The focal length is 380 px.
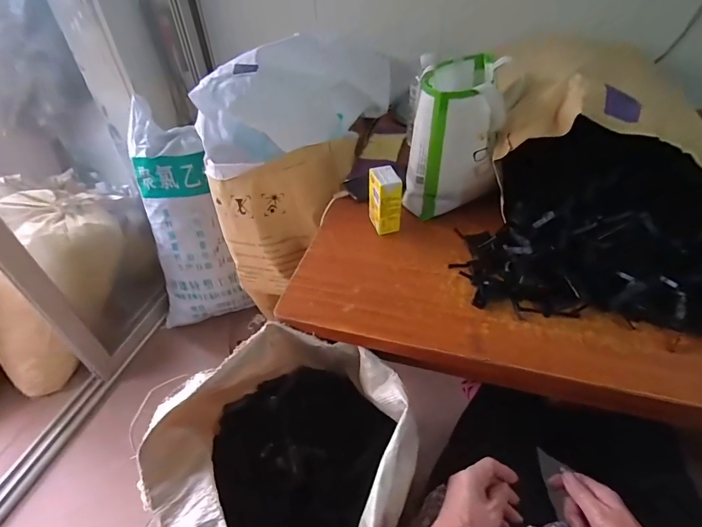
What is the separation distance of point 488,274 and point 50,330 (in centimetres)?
109.6

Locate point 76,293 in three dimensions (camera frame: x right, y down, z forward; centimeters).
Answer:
(-74.4, 8.2, 103.5)

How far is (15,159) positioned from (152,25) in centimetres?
78.8

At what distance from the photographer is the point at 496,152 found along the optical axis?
0.63 m

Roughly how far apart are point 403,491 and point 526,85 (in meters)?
0.65

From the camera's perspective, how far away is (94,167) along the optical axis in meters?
1.55

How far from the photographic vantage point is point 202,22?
125.2cm

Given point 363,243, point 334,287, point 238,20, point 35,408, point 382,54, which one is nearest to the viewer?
point 334,287

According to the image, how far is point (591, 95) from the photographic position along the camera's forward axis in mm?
549

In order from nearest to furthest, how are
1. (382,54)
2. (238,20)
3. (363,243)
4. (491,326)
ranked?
(491,326), (363,243), (382,54), (238,20)

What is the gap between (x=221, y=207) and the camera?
34.96 inches

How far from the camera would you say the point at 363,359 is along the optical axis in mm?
569

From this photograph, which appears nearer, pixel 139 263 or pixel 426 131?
pixel 426 131

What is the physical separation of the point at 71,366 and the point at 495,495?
116.1 centimetres

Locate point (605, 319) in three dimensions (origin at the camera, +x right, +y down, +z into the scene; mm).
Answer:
(371, 81, 555)

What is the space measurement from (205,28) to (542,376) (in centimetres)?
141.0

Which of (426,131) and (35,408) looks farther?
(35,408)

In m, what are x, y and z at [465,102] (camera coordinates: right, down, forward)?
(0.189, -0.266, 0.631)

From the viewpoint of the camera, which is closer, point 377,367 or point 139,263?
point 377,367

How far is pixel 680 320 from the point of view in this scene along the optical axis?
53.9 cm

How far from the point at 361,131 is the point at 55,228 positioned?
854mm

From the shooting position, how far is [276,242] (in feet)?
2.95

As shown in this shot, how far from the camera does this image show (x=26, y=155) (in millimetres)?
1494
